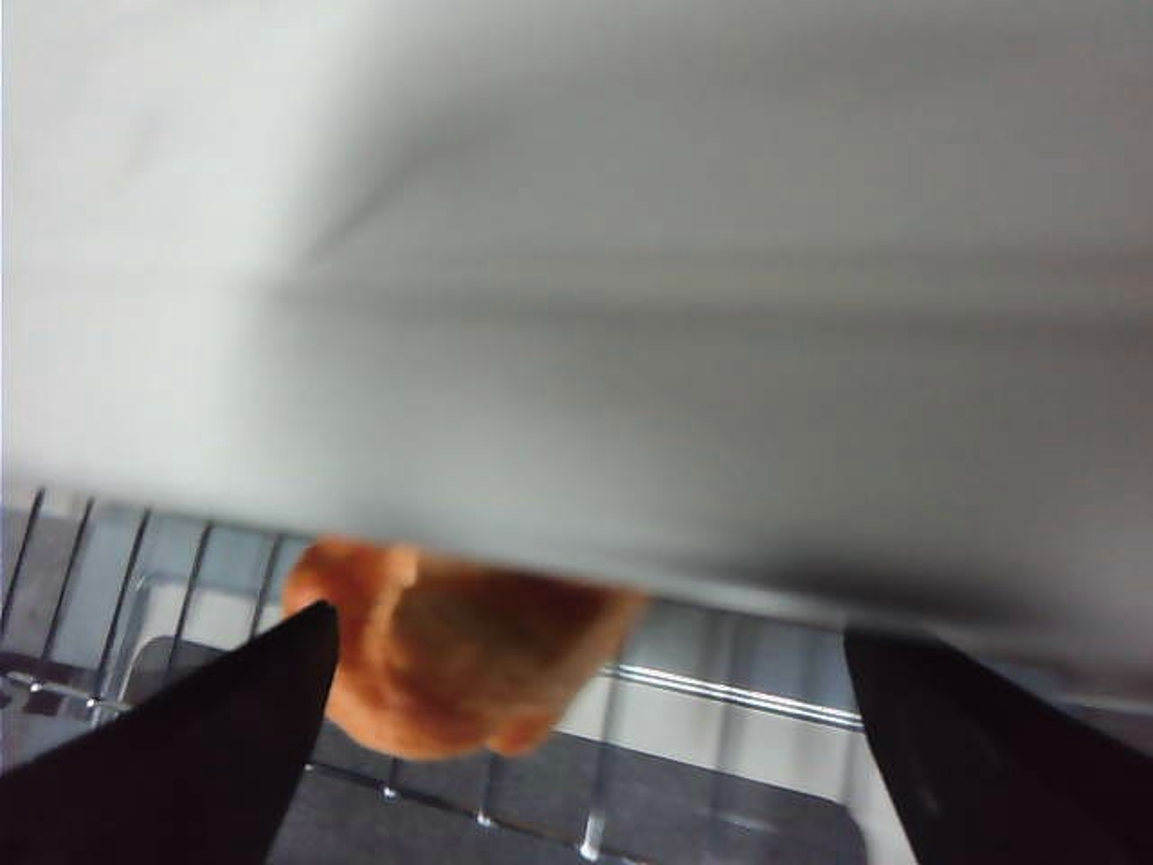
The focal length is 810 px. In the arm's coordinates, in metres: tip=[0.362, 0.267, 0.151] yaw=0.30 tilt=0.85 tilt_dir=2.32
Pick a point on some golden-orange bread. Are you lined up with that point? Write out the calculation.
Golden-orange bread: pixel (465, 656)
Where the gripper would land if it went straight down: (768, 679)
Offset right in the picture ≈ -0.029 m
Offset up in the picture ≈ -0.003 m
Picture right, in the arm's axes = (cos(yaw), sin(yaw)) = (cos(0.30), sin(0.30)) = (0.955, 0.296)
Picture up, in the arm's axes = (-sin(yaw), cos(yaw)) = (-0.296, 0.955)
Move = offset right · picture right + offset up · picture up = -0.029 · (0.955, 0.296) + (-0.003) · (-0.296, 0.955) = (-0.027, -0.011) m
Target = tip + move = (0.362, 0.267) + (-0.027, -0.011) = (0.335, 0.256) m
Distance to move = √((-0.027)² + (-0.011)²) = 0.029 m
Lined up (within 0.02 m)? 0.029 ≥ 0.02, so no
